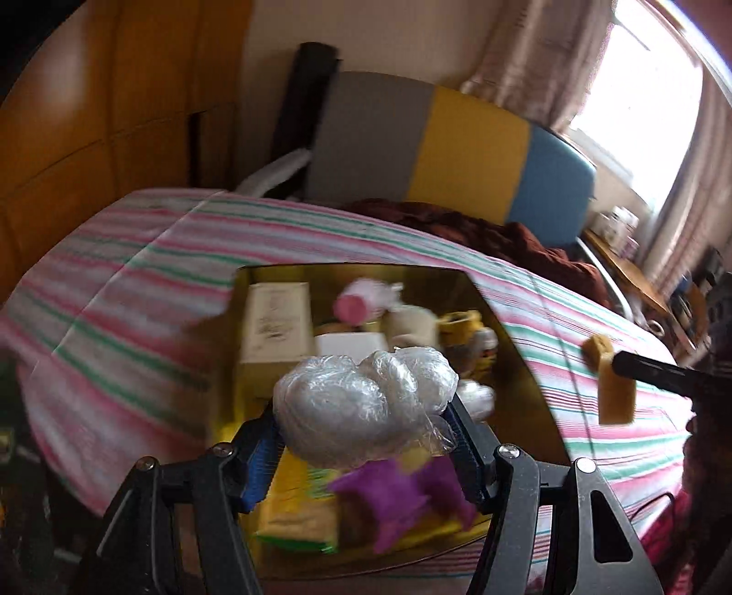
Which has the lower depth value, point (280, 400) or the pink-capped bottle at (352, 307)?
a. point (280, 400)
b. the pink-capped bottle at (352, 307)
a. point (280, 400)
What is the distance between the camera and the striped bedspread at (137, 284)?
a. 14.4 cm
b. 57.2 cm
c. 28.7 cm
c. 28.7 cm
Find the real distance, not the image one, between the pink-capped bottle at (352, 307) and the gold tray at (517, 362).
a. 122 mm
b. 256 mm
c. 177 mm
c. 177 mm
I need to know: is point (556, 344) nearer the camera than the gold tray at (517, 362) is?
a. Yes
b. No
b. No
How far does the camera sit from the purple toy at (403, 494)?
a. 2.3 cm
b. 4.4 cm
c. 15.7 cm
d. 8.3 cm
c. 15.7 cm
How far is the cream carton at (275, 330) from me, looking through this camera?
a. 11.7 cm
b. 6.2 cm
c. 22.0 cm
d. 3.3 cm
c. 22.0 cm
